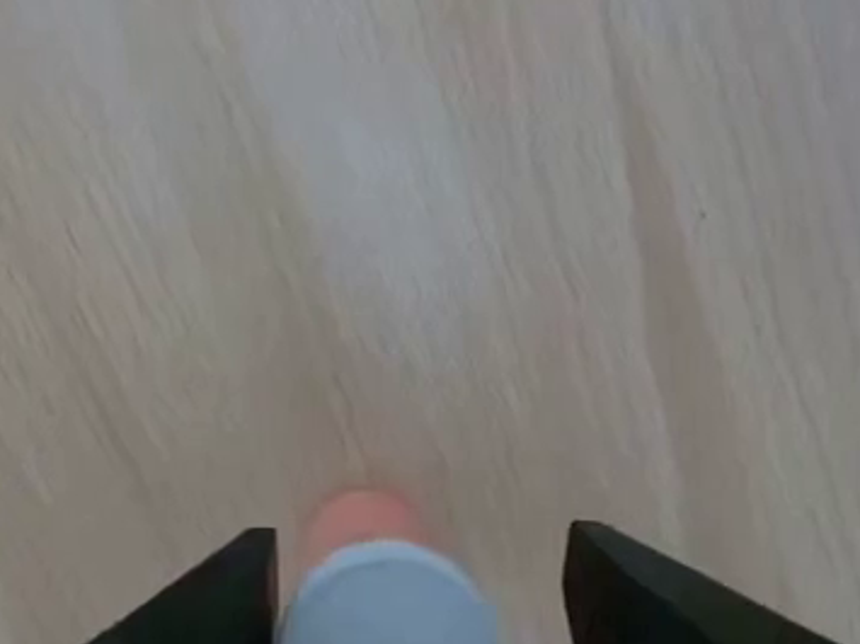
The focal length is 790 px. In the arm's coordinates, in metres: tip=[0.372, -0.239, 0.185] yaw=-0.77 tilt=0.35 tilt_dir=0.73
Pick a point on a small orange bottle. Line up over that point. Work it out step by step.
Small orange bottle: pixel (383, 637)
Spot straight below the gripper: (424, 559)
Gap right in the image: about -0.006 m
Gap up in the image: about -0.011 m
Image right, in the arm's axes = (cos(yaw), sin(yaw)) = (cos(-0.77), sin(-0.77)) = (0.718, -0.696)
Image up, in the arm's axes = (-sin(yaw), cos(yaw)) = (0.696, 0.718)
Move = gap right * image right + gap up * image up = -0.006 * (0.718, -0.696) + (-0.011) * (0.696, 0.718) = (-0.012, -0.004) m
Goal = tip + move = (0.372, -0.239) + (-0.012, -0.004) = (0.360, -0.243) m
Length of the move = sqrt((-0.012)^2 + (-0.004)^2) = 0.013 m
Lined up already (within 0.02 m)? 0.013 < 0.02, so yes
